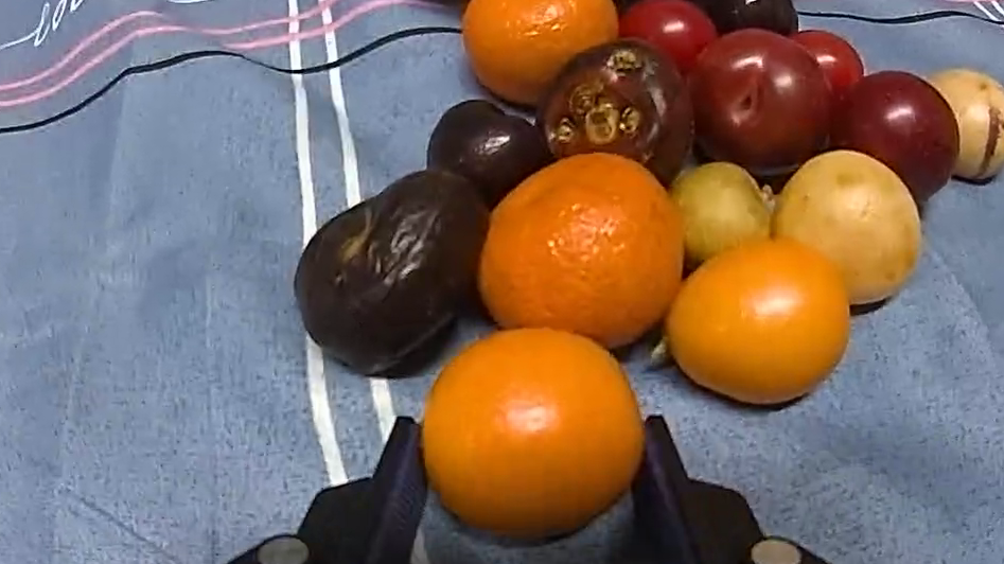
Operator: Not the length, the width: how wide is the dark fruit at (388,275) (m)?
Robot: 0.031
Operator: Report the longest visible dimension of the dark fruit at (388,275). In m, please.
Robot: 0.045
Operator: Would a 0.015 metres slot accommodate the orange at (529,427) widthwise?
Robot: no
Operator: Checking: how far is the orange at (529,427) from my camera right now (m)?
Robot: 0.097
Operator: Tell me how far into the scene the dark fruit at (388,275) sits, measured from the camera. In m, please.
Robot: 0.122
